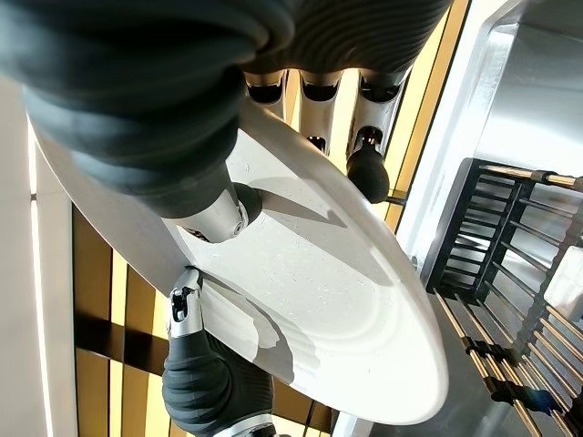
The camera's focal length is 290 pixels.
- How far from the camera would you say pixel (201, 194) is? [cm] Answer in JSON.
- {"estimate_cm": 6.3}
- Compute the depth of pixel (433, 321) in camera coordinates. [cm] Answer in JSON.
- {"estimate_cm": 7.9}
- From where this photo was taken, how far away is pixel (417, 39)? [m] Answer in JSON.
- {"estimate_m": 0.067}
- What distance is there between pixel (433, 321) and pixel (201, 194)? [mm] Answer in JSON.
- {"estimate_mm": 70}
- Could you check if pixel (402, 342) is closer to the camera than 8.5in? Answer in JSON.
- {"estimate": true}
